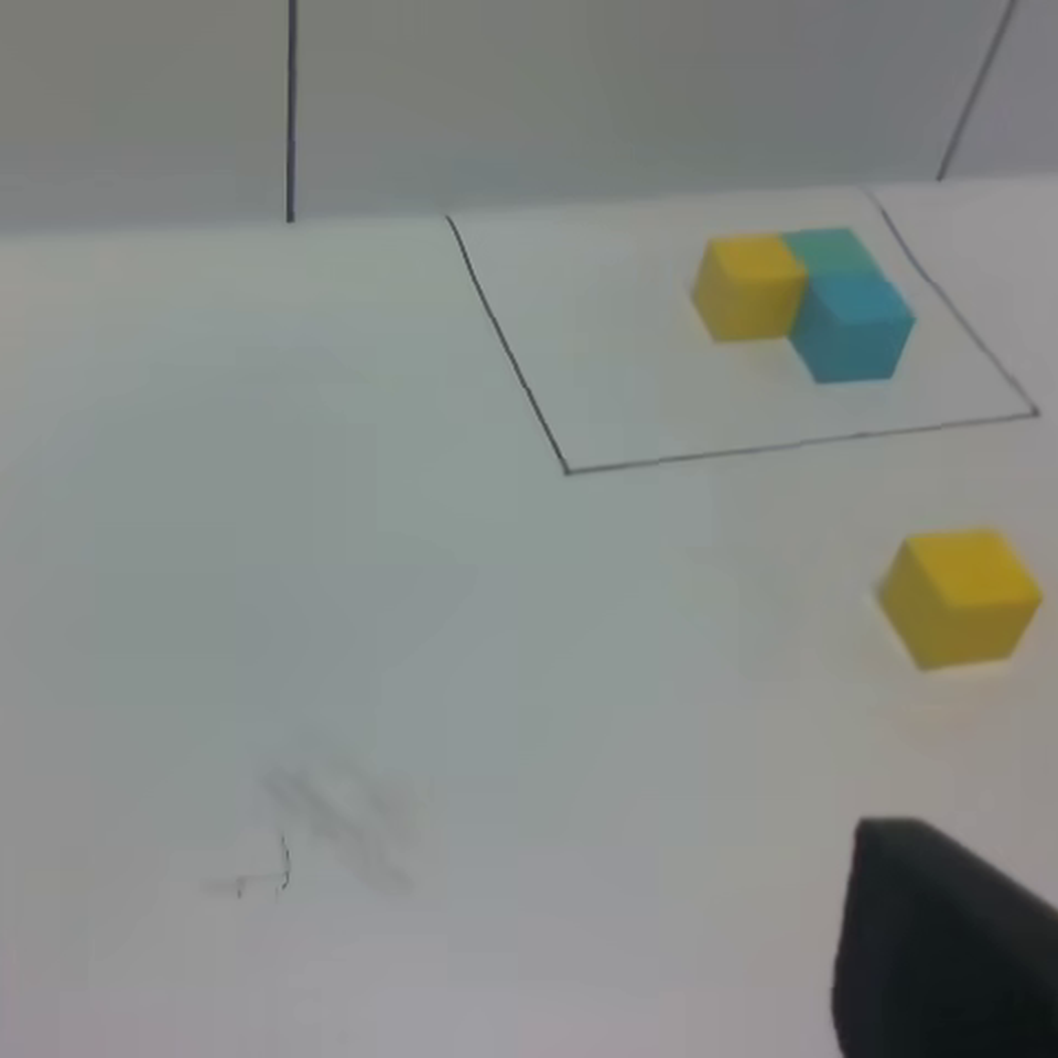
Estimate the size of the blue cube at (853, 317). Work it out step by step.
Real size ≈ 5.0 cm
Edge pixels: (853, 276), (853, 380)
Size in pixels = 380 - 276 = 104 px
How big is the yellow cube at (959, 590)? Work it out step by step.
Real size ≈ 5.0 cm
Edge pixels: (951, 535), (970, 661)
Size in pixels = sqrt((970 - 951)^2 + (661 - 535)^2) = 127 px
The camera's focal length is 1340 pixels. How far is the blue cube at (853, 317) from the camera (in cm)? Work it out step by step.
Distance = focal length * real size / size in pixels = 1340 * 5.0 / 104 = 64.4 cm
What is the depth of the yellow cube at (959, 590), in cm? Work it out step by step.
Distance = focal length * real size / size in pixels = 1340 * 5.0 / 127 = 52.8 cm
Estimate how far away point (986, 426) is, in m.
0.620
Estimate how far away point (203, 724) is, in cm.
49.7
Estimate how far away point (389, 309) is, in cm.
67.8
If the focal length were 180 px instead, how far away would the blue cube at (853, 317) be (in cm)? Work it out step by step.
Distance = focal length * real size / size in pixels = 180 * 5.0 / 104 = 8.7 cm
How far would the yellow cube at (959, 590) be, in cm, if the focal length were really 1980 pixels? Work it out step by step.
Distance = focal length * real size / size in pixels = 1980 * 5.0 / 127 = 78.0 cm
